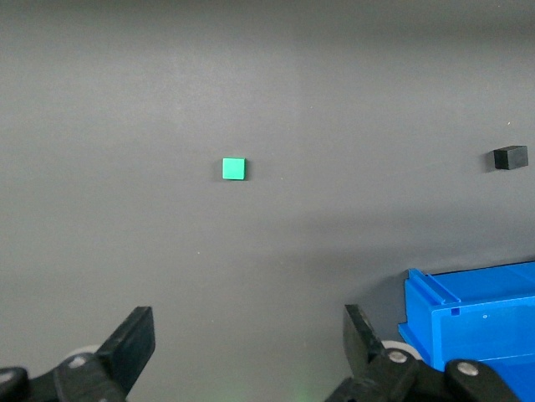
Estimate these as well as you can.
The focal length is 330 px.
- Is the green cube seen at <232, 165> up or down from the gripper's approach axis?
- You'd move up.
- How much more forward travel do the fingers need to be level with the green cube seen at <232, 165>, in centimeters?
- Roughly 40.7 cm ahead of the tips.
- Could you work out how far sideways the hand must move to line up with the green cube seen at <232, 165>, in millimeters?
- From here, 55 mm to the left.
